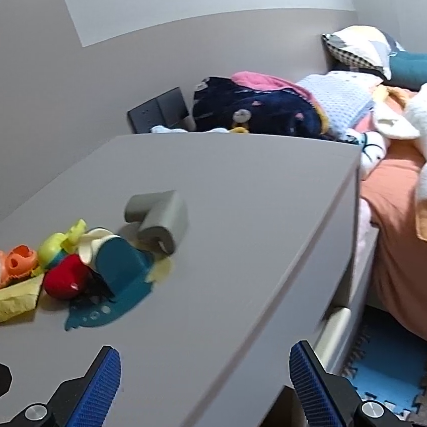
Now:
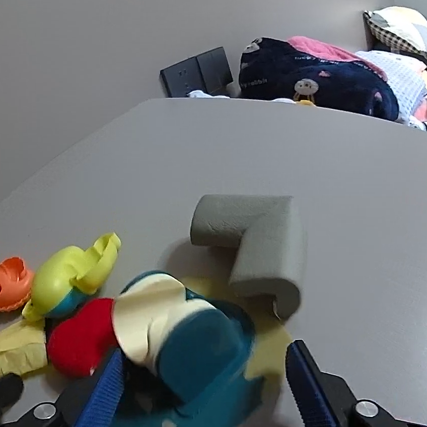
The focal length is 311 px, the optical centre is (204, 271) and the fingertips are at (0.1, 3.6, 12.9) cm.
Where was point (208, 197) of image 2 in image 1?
[135, 196]
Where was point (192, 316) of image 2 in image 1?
[111, 239]
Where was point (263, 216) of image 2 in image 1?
[160, 200]
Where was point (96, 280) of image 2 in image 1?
[73, 240]
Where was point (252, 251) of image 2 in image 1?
[150, 216]
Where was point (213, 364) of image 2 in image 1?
[127, 273]
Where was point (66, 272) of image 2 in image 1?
[57, 241]
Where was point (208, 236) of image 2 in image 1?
[132, 215]
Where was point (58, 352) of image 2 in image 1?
[49, 282]
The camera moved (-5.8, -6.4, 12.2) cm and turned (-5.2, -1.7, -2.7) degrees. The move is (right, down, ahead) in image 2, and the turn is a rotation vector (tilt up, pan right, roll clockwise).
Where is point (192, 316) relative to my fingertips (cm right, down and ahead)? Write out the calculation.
In image 1: (111, 239)
Lens distortion: small
With the camera's turn undone = (111, 239) rotated by (5.2, 1.7, 2.7) degrees = (122, 206)
Shift in y = 206 - 316 = -110 px
Pixels from centre = 206 - 271 = -65 px
Depth = (focal length × move down - pixels from centre × move ahead) / shift = (311 × (-6.4) - (-65) × 12.2) / (-110) = (-1990.4 - (-793)) / (-110) = -1197.4 / (-110) = 10.9 cm
Right of the camera = (x - centre x) × depth / focal length = (192 - 204) × 10.9 / 311 = -0.4 cm
Down from the camera = (y - centre y) × depth / focal length = (316 - 271) × 10.9 / 311 = 1.6 cm
From the fingertips = (right, down, depth) - fingertips = (-0.4, 1.6, 10.9) - (0.1, 3.6, 12.9) = (-0.5, -2.0, -2.0) cm
Between the fingers? no
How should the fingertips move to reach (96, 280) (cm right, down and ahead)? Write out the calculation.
In image 1: (73, 240)
Lens distortion: too large to triangulate
Depth by eye ≈ 16.5 cm
Right of the camera ≈ -6.0 cm
Down from the camera ≈ 0.5 cm
From the fingertips = (right, down, depth) - fingertips = (-6.0, 0.5, 16.5) - (0.1, 3.6, 12.9) = (-6.1, -3.1, 3.6) cm
Between the fingers? no
